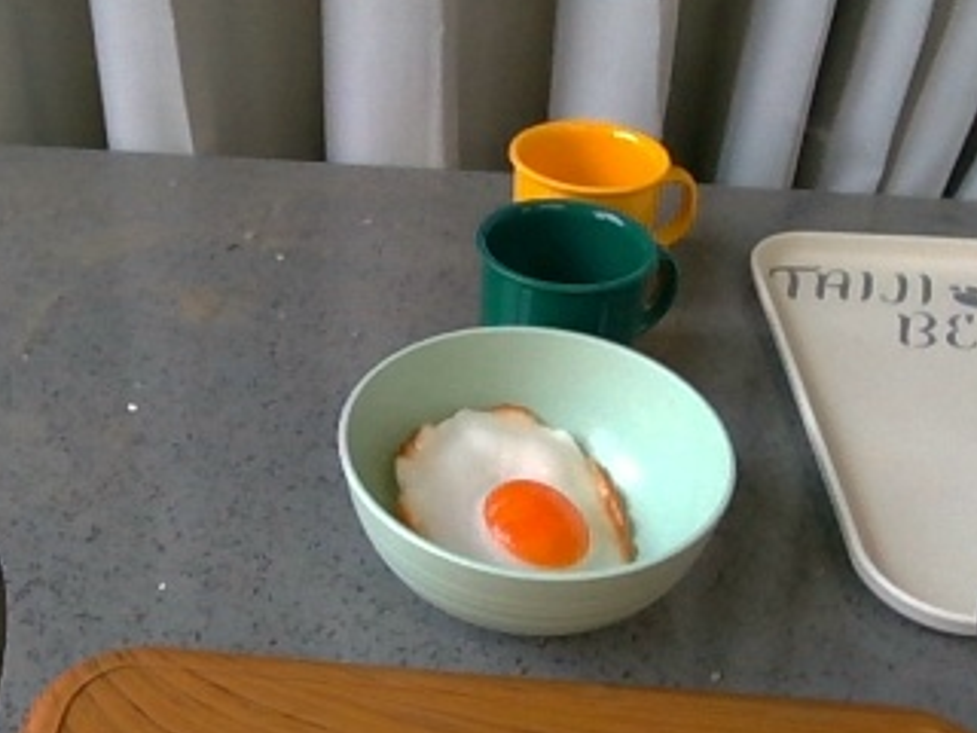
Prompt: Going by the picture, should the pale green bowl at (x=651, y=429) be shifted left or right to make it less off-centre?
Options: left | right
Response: left

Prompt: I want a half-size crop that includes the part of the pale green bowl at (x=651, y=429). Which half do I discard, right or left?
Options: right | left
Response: left

